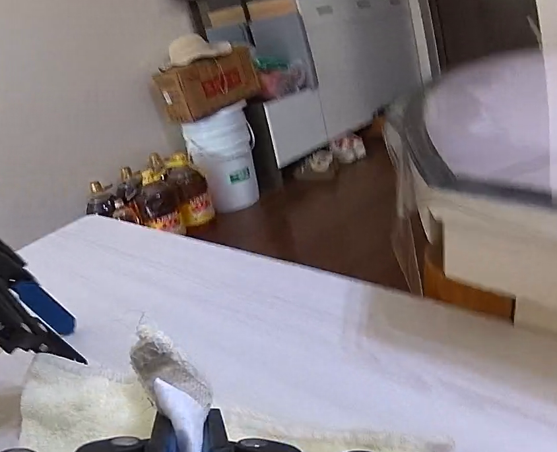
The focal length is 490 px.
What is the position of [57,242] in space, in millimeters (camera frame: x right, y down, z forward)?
(-269, 15, 560)

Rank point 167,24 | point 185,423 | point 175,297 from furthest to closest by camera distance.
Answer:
1. point 167,24
2. point 175,297
3. point 185,423

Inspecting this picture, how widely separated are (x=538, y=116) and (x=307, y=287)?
9.25 inches

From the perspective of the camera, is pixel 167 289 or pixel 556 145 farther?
pixel 167 289

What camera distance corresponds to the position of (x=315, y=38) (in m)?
2.384

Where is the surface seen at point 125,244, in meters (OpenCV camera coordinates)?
(-0.163, 0.018, 0.509)

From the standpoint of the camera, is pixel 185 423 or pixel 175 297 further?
pixel 175 297

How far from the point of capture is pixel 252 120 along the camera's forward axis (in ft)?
7.423

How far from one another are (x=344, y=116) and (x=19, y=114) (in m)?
1.648

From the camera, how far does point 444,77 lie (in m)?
0.537

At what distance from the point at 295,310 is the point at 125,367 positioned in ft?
0.406

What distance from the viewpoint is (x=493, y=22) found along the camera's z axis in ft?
9.092

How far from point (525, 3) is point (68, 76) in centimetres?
262.5

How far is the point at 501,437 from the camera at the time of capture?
20.5 cm

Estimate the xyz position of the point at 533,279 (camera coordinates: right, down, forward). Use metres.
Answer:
(0.141, 0.023, 0.242)

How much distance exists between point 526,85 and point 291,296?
13.69 inches

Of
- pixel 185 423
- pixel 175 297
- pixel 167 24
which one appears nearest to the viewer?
pixel 185 423

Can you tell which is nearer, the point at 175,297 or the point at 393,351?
the point at 393,351

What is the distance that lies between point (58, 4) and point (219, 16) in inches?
34.95

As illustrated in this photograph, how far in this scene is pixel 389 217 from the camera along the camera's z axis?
193.4 cm

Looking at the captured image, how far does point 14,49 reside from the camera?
164.2cm

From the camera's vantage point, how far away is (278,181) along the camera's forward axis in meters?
2.346

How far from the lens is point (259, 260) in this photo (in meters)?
0.418
